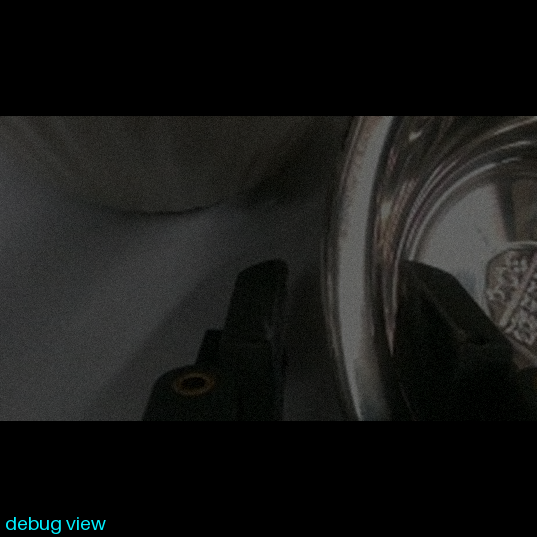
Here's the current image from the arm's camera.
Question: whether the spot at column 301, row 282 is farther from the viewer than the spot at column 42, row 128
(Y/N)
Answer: Y

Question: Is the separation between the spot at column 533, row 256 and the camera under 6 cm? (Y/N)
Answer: N

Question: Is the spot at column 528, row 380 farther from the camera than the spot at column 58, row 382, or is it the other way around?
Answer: The spot at column 58, row 382

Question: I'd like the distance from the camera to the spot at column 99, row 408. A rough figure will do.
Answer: 11 cm

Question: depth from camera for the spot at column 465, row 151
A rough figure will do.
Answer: 10 cm

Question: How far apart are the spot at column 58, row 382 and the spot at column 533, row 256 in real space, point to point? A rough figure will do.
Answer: 11 cm

